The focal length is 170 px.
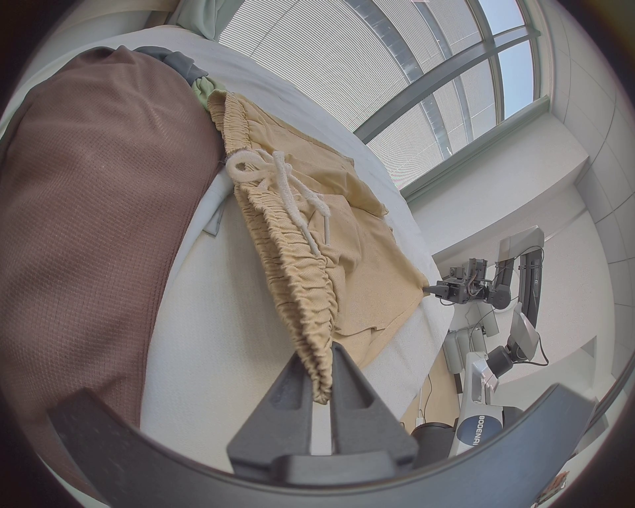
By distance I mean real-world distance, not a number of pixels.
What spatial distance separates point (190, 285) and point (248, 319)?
52 mm

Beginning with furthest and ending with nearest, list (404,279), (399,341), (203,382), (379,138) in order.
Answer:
(379,138) → (404,279) → (399,341) → (203,382)

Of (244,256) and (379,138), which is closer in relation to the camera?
(244,256)

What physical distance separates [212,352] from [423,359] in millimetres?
427

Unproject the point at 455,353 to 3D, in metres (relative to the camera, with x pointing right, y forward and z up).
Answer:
(1.829, 1.686, -1.304)

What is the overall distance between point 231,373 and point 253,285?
0.07 m

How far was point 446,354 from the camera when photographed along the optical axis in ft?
5.82

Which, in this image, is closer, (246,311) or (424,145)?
(246,311)

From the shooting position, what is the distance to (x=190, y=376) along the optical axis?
7.9cm

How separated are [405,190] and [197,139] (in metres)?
2.23

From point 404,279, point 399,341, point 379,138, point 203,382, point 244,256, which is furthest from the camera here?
point 379,138

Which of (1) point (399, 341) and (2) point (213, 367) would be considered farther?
(1) point (399, 341)

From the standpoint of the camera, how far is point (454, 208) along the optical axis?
63.80 inches

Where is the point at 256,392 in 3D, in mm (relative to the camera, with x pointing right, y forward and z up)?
(-46, 101, -102)

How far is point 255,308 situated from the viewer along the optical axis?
134 mm

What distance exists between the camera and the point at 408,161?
1560 mm

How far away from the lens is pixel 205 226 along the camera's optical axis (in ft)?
0.43

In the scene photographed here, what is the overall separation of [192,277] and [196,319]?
0.03 m

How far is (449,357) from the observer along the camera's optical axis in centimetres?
172.8

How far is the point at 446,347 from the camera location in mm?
1812

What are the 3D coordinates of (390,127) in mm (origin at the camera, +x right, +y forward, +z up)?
(630, 1206, 1106)

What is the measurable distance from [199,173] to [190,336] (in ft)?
0.43

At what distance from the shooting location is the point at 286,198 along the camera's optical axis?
0.11m
